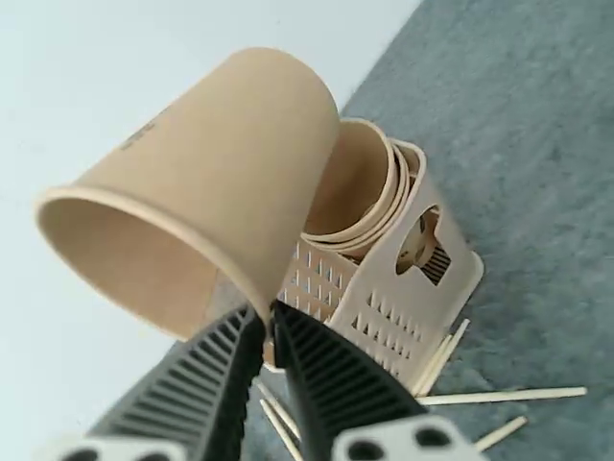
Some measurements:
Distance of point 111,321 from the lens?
The z-distance from the camera to point 111,321 is 502mm.
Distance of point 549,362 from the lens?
The z-distance from the camera to point 549,362 is 284mm.
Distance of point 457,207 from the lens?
The z-distance from the camera to point 457,207 is 342mm.
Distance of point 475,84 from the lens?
The z-distance from the camera to point 475,84 is 369mm.
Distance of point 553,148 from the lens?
The z-distance from the camera to point 553,148 is 326mm.
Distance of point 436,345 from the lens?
The z-distance from the camera to point 436,345 is 315mm.
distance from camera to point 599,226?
Measured from the camera, point 599,226 is 298mm away.
